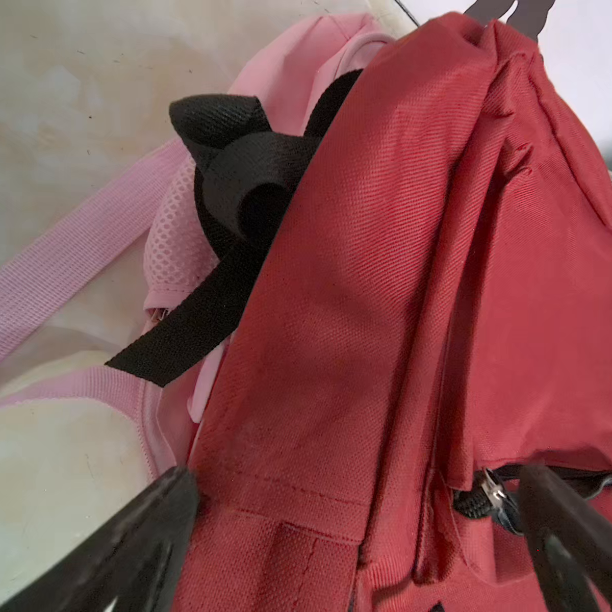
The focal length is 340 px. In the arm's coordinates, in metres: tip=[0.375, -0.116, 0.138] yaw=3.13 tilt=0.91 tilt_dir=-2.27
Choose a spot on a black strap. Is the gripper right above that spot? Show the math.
Black strap: pixel (224, 130)
Spot straight below the gripper: (333, 482)
Offset right in the image ~ -0.033 m
Offset up in the image ~ 0.105 m
Image right, in the arm's axes = (cos(yaw), sin(yaw)) = (cos(3.13), sin(3.13)) = (-1.000, 0.012)
Image up, in the arm's axes = (-sin(yaw), cos(yaw)) = (-0.012, -1.000)
Move = offset right * image right + offset up * image up = -0.033 * (-1.000, 0.012) + 0.105 * (-0.012, -1.000) = (0.032, -0.105) m
Target = tip + move = (0.375, -0.116) + (0.032, -0.105) = (0.407, -0.221) m
Distance to move = sqrt(0.032**2 + (-0.105)**2) = 0.110 m
Lined up (within 0.02 m)? 0.110 >= 0.02, so no
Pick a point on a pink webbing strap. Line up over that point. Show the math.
Pink webbing strap: pixel (20, 283)
Spot straight below the gripper: (333, 482)
Offset right in the image ~ -0.085 m
Offset up in the image ~ 0.065 m
Image right, in the arm's axes = (cos(yaw), sin(yaw)) = (cos(3.13), sin(3.13)) = (-1.000, 0.012)
Image up, in the arm's axes = (-sin(yaw), cos(yaw)) = (-0.012, -1.000)
Move = offset right * image right + offset up * image up = -0.085 * (-1.000, 0.012) + 0.065 * (-0.012, -1.000) = (0.084, -0.066) m
Target = tip + move = (0.375, -0.116) + (0.084, -0.066) = (0.459, -0.182) m
Distance to move = sqrt(0.084**2 + (-0.066)**2) = 0.107 m
Lined up to begin with (within 0.02 m)? 0.107 >= 0.02, so no
